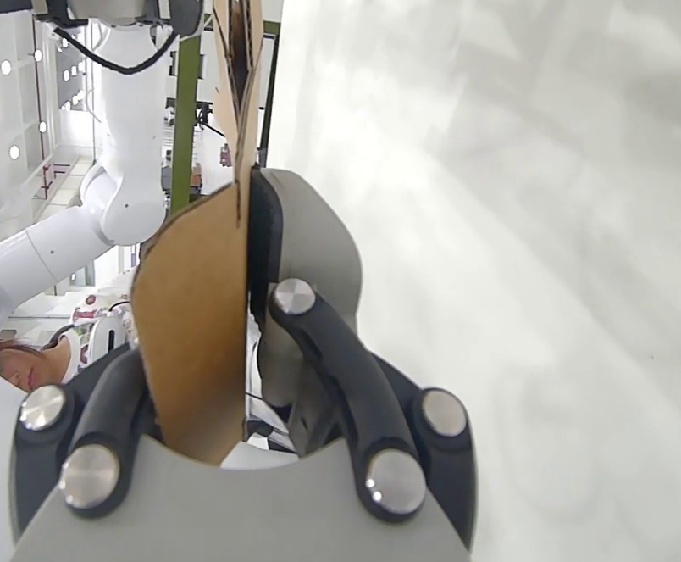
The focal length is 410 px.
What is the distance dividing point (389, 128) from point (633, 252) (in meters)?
0.214

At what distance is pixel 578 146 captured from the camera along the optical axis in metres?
0.189

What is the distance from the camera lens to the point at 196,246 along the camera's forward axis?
0.072 m

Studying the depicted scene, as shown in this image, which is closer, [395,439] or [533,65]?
[395,439]

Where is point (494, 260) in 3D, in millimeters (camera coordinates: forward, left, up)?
(248, -87, 13)

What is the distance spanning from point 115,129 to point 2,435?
0.331 m

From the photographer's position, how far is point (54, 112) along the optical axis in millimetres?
5551

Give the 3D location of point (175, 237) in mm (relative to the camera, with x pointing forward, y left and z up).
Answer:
(67, 29, 7)

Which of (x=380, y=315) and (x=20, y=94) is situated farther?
(x=20, y=94)

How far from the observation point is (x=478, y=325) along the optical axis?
269mm

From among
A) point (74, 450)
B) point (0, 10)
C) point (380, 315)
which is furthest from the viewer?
point (380, 315)

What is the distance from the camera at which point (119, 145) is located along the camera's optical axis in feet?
1.414

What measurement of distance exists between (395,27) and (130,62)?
255mm

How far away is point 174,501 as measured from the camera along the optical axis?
59mm

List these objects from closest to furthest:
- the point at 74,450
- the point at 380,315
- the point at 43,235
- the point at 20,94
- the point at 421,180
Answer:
the point at 74,450 < the point at 421,180 < the point at 380,315 < the point at 43,235 < the point at 20,94

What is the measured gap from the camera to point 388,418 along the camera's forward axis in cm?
7.3

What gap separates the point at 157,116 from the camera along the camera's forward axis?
17.00 inches

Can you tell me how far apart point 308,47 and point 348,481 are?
0.542 meters

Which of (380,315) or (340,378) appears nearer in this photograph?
(340,378)

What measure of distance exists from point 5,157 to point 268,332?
754.4 cm

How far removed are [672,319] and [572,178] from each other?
69 millimetres

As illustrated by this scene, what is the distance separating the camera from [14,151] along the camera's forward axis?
210.66 inches

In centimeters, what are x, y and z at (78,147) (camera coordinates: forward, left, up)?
(590.4, 449.2, 220.1)
